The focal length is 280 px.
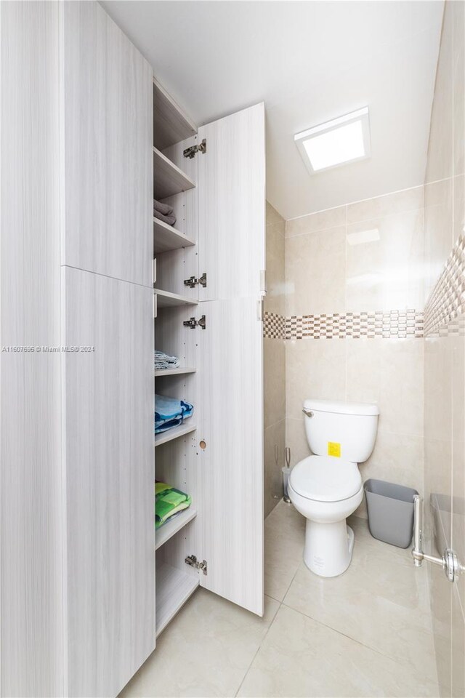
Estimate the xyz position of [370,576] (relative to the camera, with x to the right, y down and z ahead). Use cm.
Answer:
(69, 114, 143)

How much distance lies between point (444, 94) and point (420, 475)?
1.84 metres

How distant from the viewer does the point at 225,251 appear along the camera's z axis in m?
1.25

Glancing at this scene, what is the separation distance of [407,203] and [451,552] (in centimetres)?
191

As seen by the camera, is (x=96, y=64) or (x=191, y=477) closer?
(x=96, y=64)

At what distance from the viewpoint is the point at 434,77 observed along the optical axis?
1068 mm

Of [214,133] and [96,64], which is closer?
[96,64]

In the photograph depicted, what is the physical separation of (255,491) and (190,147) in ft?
5.16

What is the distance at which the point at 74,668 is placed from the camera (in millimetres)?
760

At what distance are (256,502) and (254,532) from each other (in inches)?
4.9

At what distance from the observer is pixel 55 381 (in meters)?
0.76

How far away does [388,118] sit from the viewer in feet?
4.16

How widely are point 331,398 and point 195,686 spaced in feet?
5.05

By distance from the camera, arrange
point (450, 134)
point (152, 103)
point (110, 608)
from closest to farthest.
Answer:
point (450, 134) < point (110, 608) < point (152, 103)

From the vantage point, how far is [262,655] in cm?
106

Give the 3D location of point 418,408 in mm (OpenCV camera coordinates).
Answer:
(1145, 370, 1752)

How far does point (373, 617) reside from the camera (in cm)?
121

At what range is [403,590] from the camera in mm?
1352

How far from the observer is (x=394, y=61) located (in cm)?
101

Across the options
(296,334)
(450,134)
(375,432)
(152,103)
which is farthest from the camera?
(296,334)

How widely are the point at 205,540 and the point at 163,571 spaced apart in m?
0.31

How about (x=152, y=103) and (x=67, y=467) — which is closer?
(x=67, y=467)

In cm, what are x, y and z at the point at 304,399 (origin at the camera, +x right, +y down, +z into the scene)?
(53, 37, 209)
